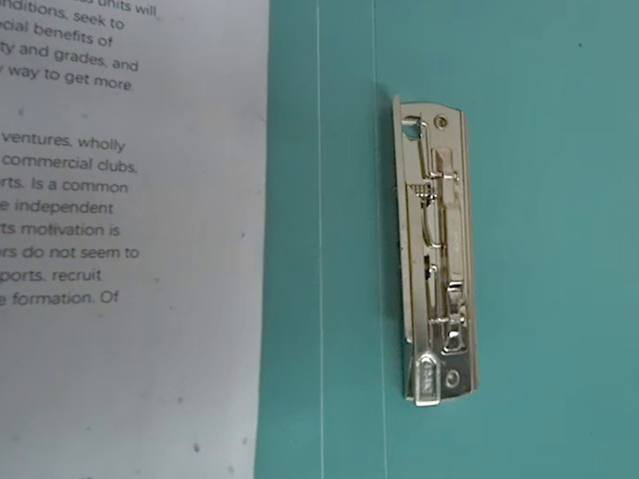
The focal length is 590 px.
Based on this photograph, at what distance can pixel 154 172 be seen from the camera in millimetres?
187

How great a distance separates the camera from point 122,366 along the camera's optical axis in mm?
180

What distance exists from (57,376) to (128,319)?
19 millimetres

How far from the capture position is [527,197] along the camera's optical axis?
225mm

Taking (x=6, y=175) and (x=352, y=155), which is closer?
(x=6, y=175)

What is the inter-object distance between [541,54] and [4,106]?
7.24 inches

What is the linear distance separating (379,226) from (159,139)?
0.070m

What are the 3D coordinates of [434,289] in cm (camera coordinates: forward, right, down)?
(20.3, 4.0, 1.6)

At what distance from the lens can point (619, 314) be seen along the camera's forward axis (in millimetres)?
233

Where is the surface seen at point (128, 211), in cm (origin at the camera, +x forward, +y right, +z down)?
(18.4, -4.8, -0.8)

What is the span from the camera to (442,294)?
0.668ft

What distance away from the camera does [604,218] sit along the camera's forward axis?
0.237m

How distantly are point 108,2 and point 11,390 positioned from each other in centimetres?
9.9

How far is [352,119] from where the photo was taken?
8.16 inches

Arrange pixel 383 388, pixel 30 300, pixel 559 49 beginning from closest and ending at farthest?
pixel 30 300, pixel 383 388, pixel 559 49

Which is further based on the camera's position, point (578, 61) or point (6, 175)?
point (578, 61)

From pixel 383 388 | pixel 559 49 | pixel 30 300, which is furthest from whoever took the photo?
pixel 559 49

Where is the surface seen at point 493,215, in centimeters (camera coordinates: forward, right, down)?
(22.0, 6.7, -0.8)

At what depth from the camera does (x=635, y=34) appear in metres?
0.257

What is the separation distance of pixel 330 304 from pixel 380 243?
0.083 ft

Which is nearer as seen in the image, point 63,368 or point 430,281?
point 63,368

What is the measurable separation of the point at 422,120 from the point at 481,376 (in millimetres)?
89

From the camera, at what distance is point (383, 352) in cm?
20.1
